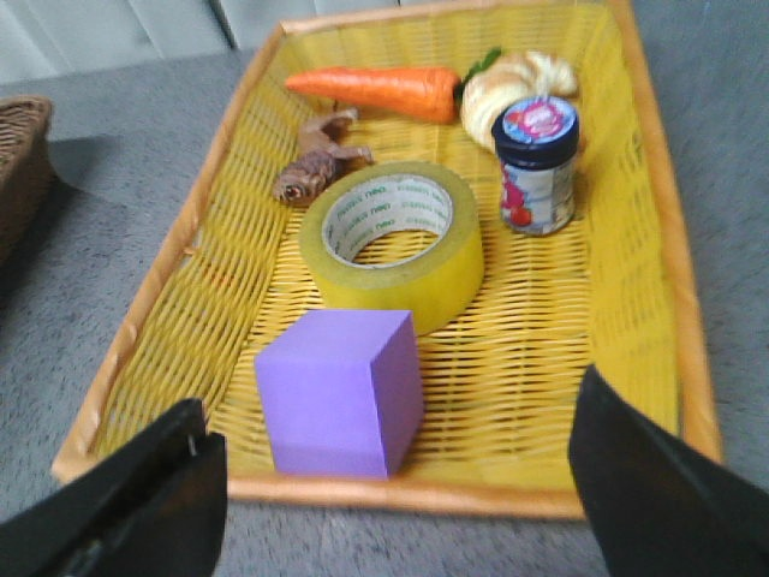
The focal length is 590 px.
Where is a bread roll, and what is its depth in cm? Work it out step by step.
Location: (517, 81)
Edge pixels: (464, 127), (560, 59)
Size in pixels = √((560 − 464)² + (127 − 59)²) = 118 px
Real size ≈ 8.7 cm
Distance = focal length × real size / size in pixels = 590 × 8.7 / 118 = 43.5 cm
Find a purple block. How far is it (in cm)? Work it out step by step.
Location: (343, 390)
Edge pixels: (260, 394), (422, 394)
Size in pixels = 422 − 260 = 162 px
Real size ≈ 7.6 cm
Distance = focal length × real size / size in pixels = 590 × 7.6 / 162 = 27.7 cm
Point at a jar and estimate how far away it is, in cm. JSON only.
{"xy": [537, 164], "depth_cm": 33.8}
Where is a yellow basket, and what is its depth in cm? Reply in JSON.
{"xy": [673, 277], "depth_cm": 28.1}
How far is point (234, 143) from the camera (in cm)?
43.6
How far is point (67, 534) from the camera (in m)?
0.07
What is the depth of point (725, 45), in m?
0.49
